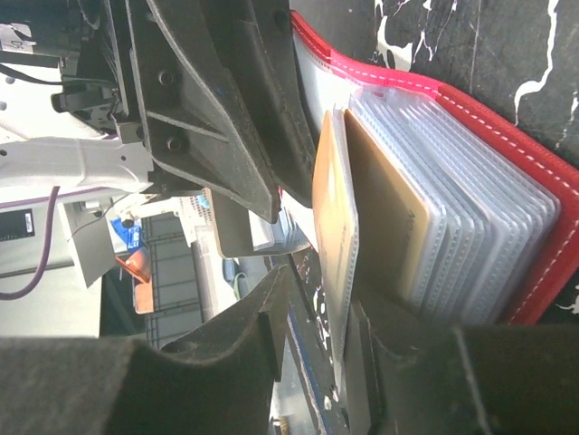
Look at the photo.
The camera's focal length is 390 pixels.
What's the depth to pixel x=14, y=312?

I'd say 309.0 centimeters.

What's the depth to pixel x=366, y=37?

I'd say 16.0 centimeters.

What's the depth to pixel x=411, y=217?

I'd say 9.0 centimeters.

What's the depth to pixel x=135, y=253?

I'd say 296.2 centimeters.

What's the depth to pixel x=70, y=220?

I'd say 109.6 centimeters.

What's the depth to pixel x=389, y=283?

I'd say 10.4 centimeters.

